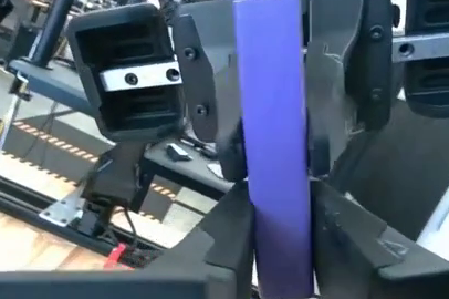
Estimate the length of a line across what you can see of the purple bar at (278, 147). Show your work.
Physical size ≈ 1.4 cm
Opposite edges: (245, 150), (305, 145)
Size in the image = √((305 − 245)² + (150 − 145)²) = 60 px
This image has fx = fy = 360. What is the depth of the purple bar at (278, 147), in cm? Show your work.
Distance from the camera = focal length × physical size ÷ size in the image = 360 × 1.4 ÷ 60 = 8.4 cm
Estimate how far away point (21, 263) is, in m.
0.537
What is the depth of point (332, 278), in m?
0.085
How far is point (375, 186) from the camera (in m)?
3.774
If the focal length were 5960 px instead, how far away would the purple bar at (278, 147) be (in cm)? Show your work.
Distance from the camera = focal length × physical size ÷ size in the image = 5960 × 1.4 ÷ 60 = 139.1 cm
